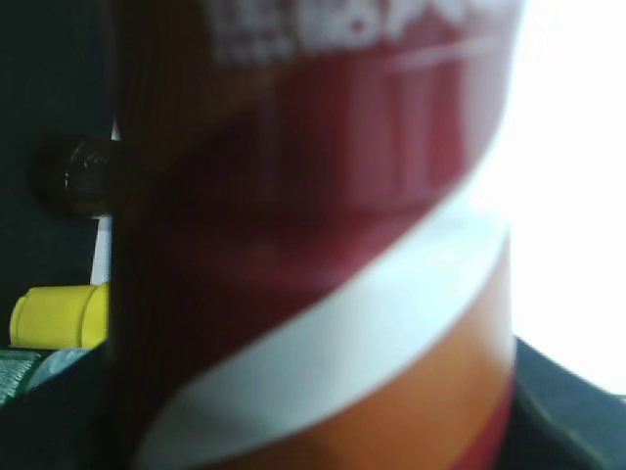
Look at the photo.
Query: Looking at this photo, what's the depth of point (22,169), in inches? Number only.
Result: 14
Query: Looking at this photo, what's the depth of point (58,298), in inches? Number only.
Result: 14
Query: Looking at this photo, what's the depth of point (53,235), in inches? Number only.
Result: 16
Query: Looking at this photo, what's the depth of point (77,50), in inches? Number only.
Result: 17
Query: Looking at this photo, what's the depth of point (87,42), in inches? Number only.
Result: 17
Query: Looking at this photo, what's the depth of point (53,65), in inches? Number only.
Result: 16
